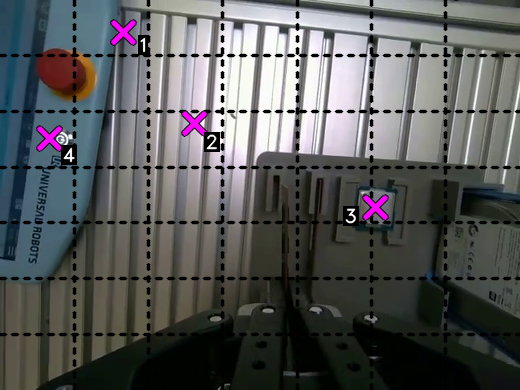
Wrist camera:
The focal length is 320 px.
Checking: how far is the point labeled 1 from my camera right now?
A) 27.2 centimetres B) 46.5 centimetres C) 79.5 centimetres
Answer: A
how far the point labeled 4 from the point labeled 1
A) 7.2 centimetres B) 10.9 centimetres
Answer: B
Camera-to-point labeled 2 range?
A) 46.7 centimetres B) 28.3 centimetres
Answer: B
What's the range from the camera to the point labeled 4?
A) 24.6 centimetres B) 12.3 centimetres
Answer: A
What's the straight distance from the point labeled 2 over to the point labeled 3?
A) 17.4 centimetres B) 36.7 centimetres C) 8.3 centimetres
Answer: A
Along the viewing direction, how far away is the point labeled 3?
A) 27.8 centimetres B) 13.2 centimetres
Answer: A
